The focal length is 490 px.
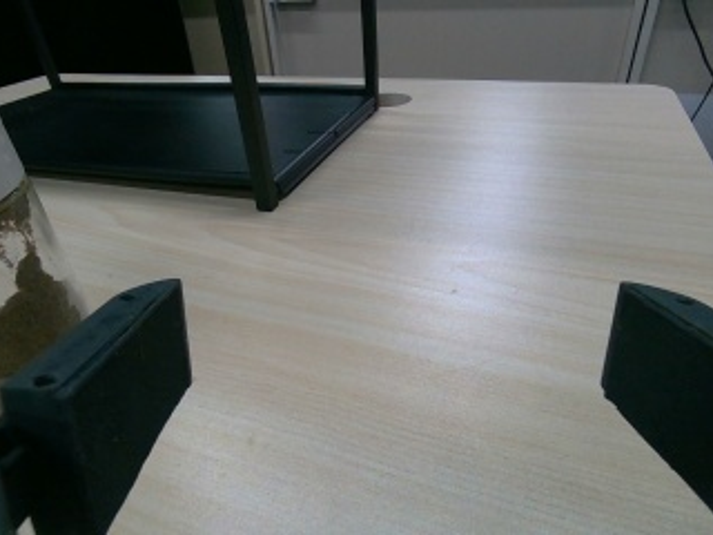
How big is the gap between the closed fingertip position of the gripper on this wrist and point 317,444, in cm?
8.5

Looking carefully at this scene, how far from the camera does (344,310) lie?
235mm

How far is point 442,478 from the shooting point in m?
0.160

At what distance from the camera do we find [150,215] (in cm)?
32.9

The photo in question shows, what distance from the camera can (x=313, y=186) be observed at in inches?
13.97

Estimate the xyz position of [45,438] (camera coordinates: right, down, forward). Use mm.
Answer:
(-39, 21, 59)

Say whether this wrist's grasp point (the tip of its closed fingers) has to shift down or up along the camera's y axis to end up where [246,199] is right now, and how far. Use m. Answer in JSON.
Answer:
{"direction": "up", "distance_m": 0.057}

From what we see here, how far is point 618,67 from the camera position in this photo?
127.4 centimetres

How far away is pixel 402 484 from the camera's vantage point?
6.25 inches

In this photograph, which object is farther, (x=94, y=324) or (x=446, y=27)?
(x=446, y=27)

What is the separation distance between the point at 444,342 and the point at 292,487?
9.1cm

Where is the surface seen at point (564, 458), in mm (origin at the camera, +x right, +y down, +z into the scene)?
(71, 65, 165)

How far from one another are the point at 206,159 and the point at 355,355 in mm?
242

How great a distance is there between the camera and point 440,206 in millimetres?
322

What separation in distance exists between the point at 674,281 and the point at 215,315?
231mm

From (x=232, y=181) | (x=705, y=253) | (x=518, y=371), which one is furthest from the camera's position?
(x=232, y=181)

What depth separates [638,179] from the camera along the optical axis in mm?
344

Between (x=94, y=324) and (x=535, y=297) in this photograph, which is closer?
(x=94, y=324)

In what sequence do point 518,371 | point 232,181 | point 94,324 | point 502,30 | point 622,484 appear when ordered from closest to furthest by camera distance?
point 94,324
point 622,484
point 518,371
point 232,181
point 502,30

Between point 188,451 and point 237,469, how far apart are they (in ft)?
0.068

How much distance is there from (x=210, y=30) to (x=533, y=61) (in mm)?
1139

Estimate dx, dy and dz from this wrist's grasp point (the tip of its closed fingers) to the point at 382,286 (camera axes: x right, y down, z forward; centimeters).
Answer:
(0.6, 0.1, 13.8)

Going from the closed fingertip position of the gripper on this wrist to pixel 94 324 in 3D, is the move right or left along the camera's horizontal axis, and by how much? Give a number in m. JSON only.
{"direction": "left", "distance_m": 0.047}

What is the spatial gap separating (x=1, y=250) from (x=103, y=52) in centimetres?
149.7

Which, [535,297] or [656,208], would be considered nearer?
[535,297]

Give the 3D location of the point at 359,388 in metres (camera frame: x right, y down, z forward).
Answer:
(0.001, 0.049, 0.194)

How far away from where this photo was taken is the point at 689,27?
3.855 feet
